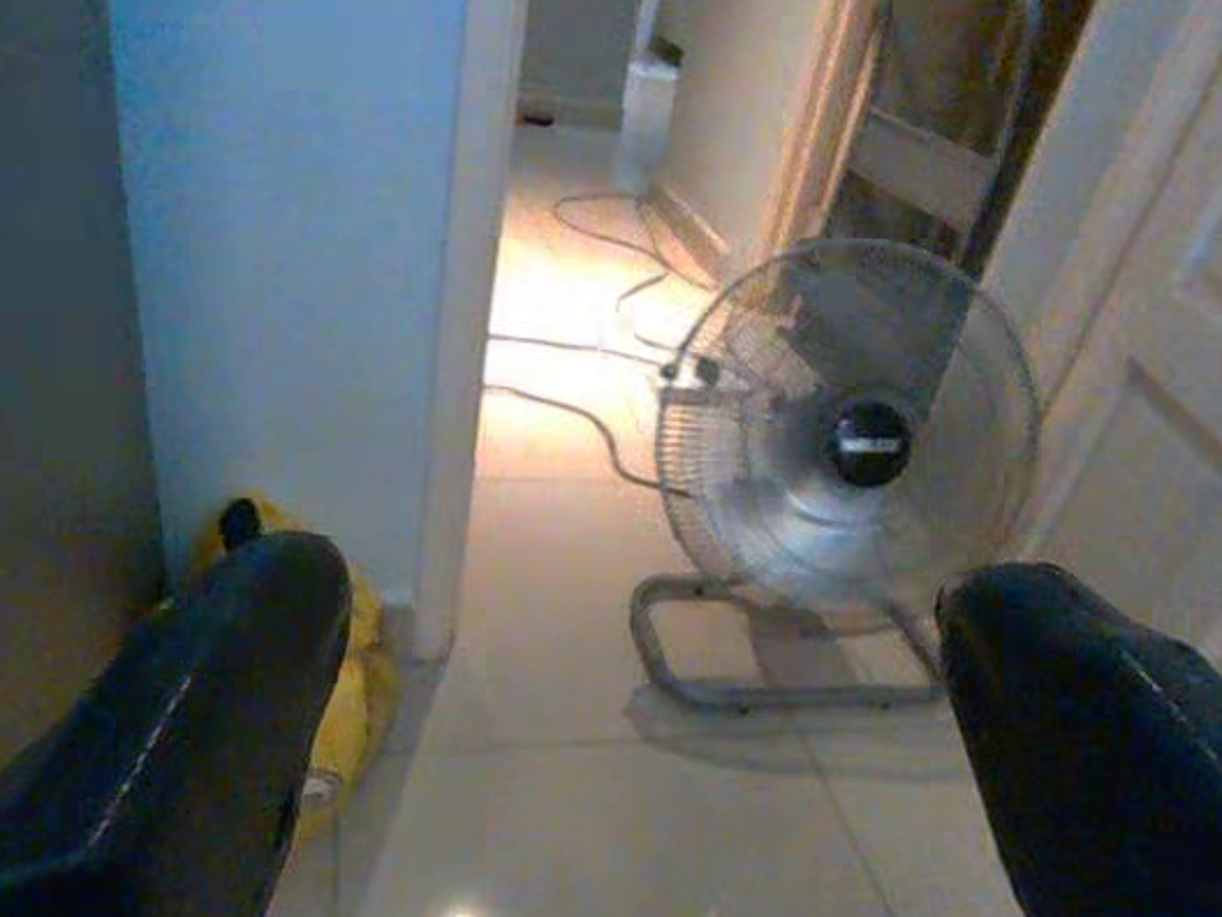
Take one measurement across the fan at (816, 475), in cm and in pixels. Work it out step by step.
Physical size ≈ 45.3 cm
Endpoints: (657, 454), (1024, 503)
Size in the image = √((1024 − 657)² + (503 − 454)²) = 370 px
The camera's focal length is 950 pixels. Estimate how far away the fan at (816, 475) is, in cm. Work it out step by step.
Depth = focal length × physical size / size in the image = 950 × 45.3 / 370 = 116.3 cm
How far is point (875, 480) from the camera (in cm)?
108.2
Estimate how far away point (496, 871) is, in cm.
93.3
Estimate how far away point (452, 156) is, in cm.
84.1
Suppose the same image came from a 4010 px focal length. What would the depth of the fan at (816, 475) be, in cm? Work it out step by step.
Depth = focal length × physical size / size in the image = 4010 × 45.3 / 370 = 491.0 cm
